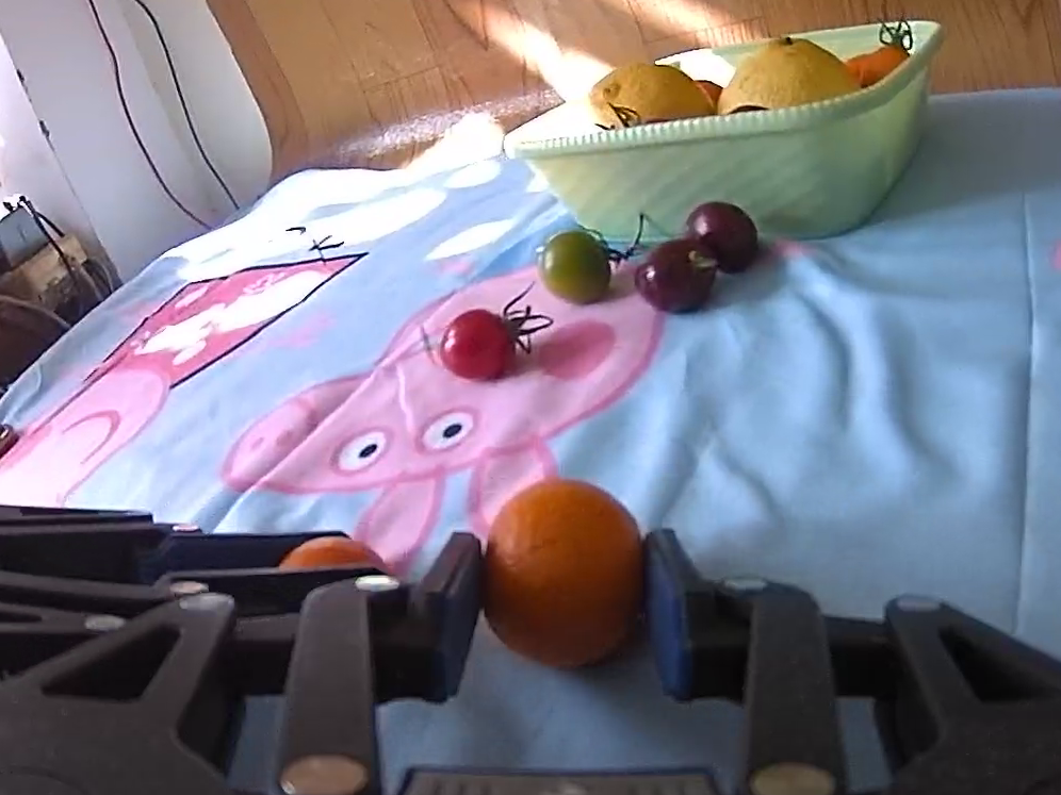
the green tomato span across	1.1 in
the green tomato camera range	11.5 in
